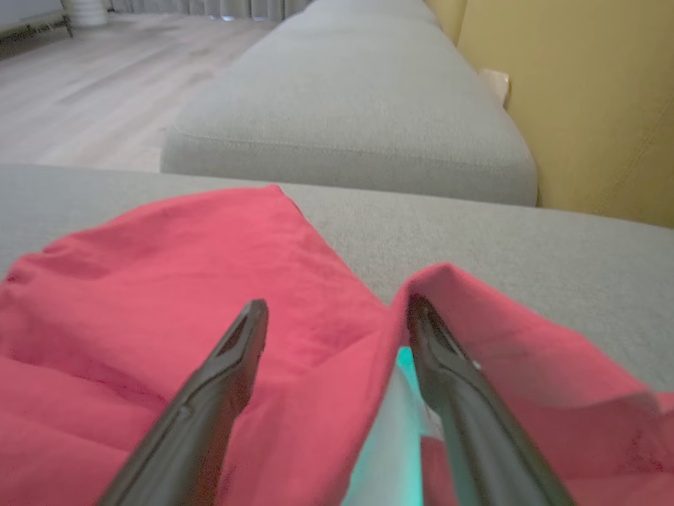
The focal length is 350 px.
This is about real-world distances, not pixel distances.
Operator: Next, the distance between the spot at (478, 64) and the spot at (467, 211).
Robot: About 86.2 centimetres
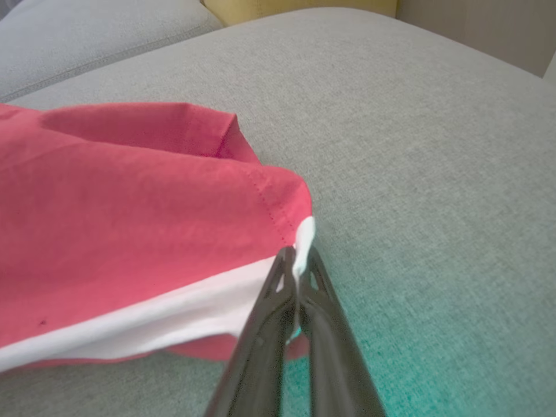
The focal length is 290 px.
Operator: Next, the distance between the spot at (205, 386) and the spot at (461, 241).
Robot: About 12.3 centimetres
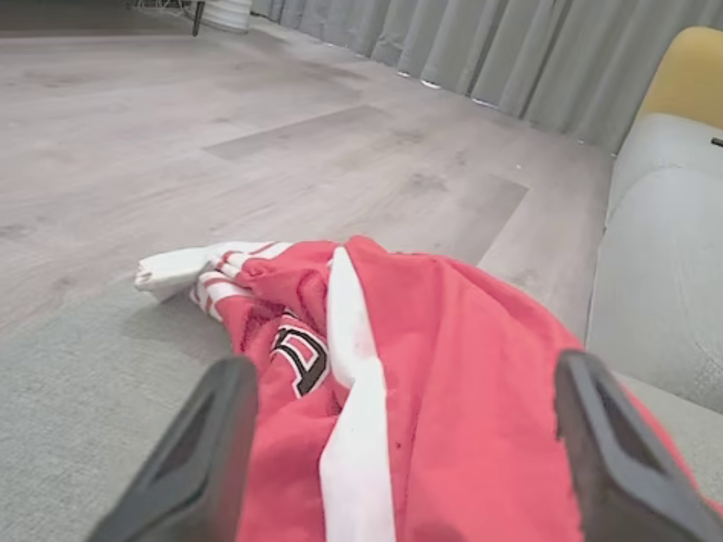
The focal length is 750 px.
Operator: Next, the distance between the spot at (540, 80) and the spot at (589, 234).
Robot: About 180.6 centimetres
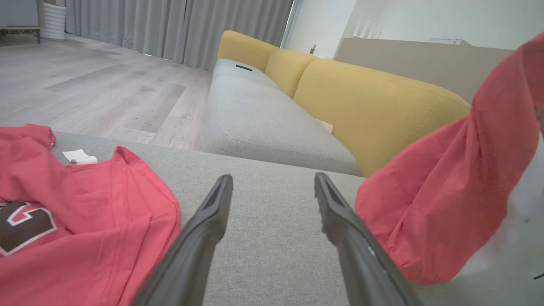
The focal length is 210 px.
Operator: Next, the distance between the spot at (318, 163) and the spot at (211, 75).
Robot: About 292.8 centimetres
